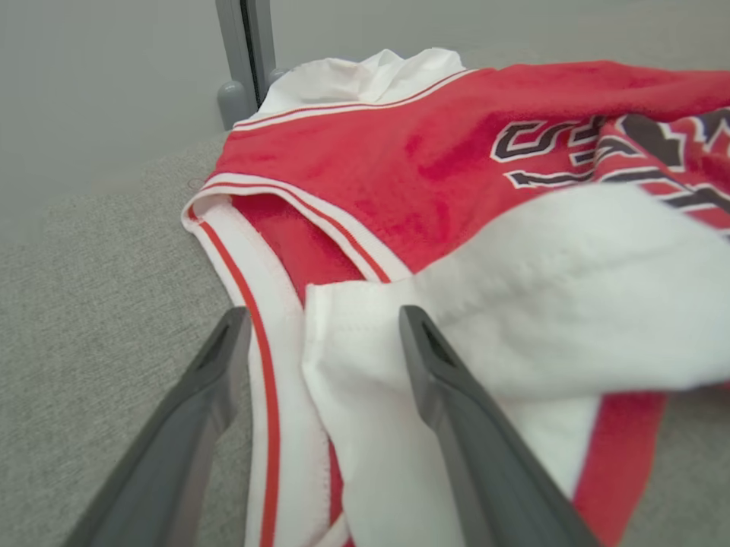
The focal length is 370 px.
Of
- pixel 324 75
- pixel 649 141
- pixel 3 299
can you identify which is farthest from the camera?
pixel 324 75

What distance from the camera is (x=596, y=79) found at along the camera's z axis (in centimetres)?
19.1

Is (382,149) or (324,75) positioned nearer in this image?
(382,149)

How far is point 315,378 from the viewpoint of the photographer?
11.1 cm

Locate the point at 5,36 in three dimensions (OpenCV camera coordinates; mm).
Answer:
(-337, -226, 312)

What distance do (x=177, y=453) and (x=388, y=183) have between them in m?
0.130

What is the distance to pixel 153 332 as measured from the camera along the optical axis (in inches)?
4.85

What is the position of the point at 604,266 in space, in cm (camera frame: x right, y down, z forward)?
(6.0, -0.2, 9.6)

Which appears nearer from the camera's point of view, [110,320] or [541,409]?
[541,409]

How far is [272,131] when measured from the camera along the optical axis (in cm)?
19.2

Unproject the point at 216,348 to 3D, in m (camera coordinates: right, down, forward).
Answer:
(-0.035, 0.017, 0.083)

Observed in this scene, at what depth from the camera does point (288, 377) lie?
11.4cm

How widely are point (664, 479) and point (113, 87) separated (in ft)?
1.793

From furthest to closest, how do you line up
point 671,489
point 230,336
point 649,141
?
1. point 649,141
2. point 671,489
3. point 230,336

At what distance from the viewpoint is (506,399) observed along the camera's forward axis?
0.099 meters

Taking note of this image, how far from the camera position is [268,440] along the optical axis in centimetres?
10.2

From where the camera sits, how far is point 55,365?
0.113 meters

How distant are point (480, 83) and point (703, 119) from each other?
0.323 feet

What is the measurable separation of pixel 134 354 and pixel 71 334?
0.089 feet

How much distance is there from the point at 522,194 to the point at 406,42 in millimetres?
557

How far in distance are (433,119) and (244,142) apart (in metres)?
0.095

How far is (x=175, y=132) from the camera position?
1.555 ft

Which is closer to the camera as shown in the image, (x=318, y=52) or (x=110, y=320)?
(x=110, y=320)
